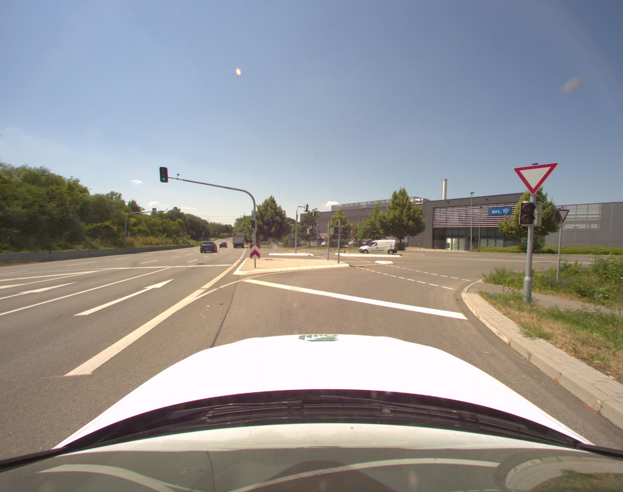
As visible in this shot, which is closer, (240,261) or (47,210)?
(240,261)

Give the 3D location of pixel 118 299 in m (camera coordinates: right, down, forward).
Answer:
(-5.17, 1.42, 6.54)

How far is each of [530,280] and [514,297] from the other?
470cm

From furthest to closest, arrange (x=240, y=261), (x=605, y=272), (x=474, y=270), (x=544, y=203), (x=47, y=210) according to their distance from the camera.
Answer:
1. (x=544, y=203)
2. (x=47, y=210)
3. (x=240, y=261)
4. (x=474, y=270)
5. (x=605, y=272)

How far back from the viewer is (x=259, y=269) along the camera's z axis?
12.4m

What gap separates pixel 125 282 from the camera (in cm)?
938

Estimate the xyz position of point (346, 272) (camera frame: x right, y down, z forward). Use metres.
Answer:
(1.98, 1.45, 13.44)

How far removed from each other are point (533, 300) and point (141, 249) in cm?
4653

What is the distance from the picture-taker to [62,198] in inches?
1104

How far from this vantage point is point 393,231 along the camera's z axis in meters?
39.9

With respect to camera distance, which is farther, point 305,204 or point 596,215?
point 596,215

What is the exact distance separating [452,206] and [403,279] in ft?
176

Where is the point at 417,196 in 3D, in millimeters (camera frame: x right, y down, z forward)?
(35252, -16090, 79062)

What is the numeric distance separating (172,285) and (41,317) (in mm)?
3558

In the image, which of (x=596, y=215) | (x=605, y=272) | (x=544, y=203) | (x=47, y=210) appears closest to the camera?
(x=605, y=272)

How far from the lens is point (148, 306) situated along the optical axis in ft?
18.9

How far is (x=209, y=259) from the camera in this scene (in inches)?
816

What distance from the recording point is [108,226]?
104 ft

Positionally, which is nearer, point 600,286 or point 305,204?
point 600,286

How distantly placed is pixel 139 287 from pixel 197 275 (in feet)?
10.1

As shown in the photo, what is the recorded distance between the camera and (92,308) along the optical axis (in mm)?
5660

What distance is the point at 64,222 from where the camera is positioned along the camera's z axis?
88.6 feet

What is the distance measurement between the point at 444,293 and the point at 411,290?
1.03 metres
